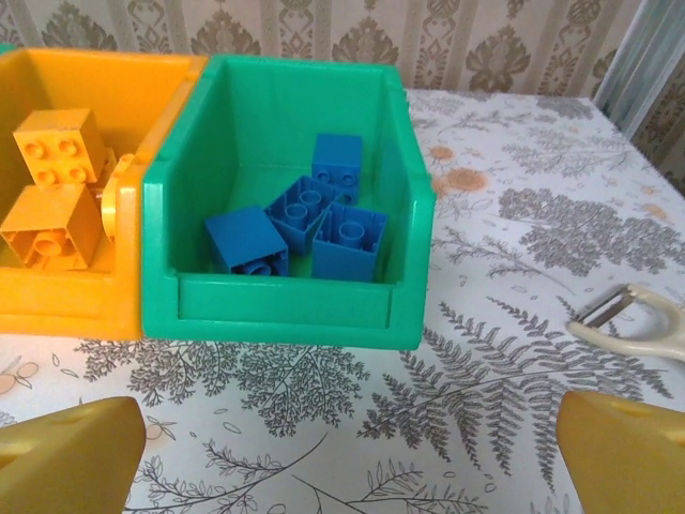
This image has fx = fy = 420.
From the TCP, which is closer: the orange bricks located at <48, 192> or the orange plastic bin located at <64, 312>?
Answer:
orange plastic bin
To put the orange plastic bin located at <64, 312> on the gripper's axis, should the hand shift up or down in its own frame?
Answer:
down
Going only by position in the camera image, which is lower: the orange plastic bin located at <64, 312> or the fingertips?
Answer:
the fingertips
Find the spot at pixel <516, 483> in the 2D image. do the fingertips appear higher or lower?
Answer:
higher
